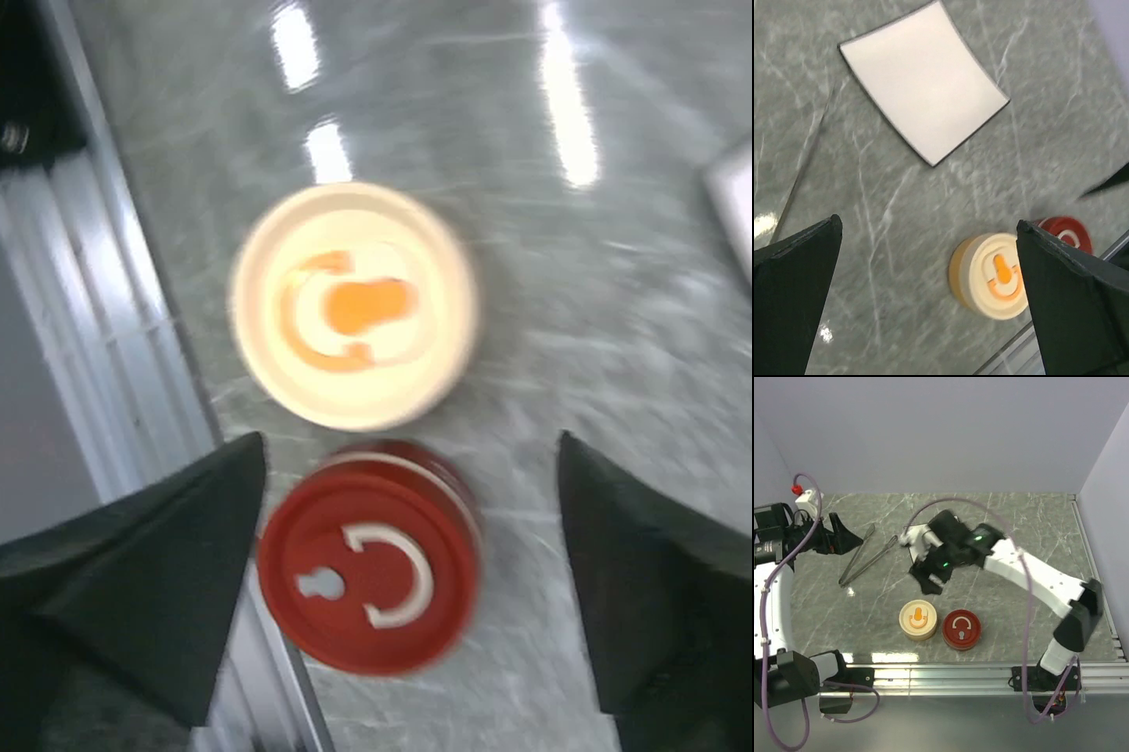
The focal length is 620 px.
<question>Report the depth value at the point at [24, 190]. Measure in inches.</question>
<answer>15.1</answer>
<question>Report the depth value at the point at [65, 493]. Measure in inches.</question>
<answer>16.6</answer>
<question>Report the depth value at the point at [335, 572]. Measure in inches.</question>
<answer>12.5</answer>
